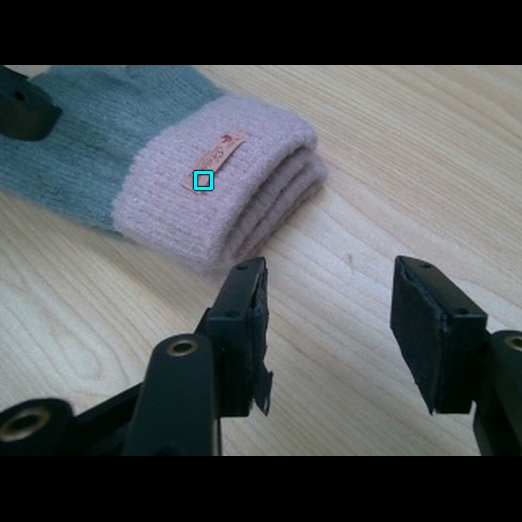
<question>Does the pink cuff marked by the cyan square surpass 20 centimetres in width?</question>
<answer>No</answer>
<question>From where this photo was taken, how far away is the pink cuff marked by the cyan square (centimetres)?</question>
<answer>Approximately 13.3 centimetres</answer>
